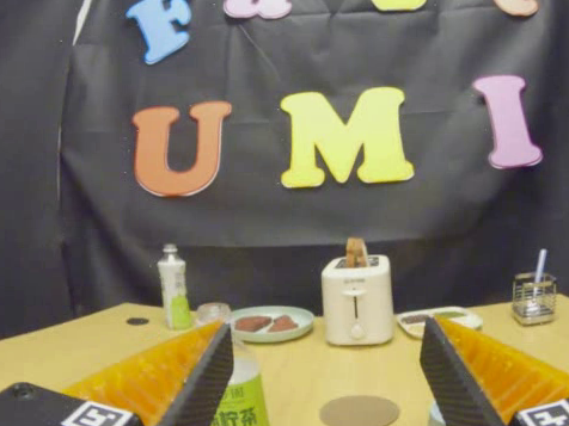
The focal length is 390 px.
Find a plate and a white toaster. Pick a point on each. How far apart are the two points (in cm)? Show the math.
Plate: pixel (276, 309), depth ≈ 87.2 cm
White toaster: pixel (355, 285), depth ≈ 65.8 cm
Gap across the image ≈ 22.6 cm
Depth gap = 87.2 - 65.8 = 21.4 cm
Total distance = √(gap across the image² + depth gap²) = √(22.6² + 21.4²) = 31.1 cm
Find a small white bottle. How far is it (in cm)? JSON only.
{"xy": [170, 267], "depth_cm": 75.4}
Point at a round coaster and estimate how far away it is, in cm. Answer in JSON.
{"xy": [355, 414], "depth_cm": 37.2}
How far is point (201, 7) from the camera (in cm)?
117.3
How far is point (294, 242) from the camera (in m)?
0.972
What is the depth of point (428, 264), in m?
0.925
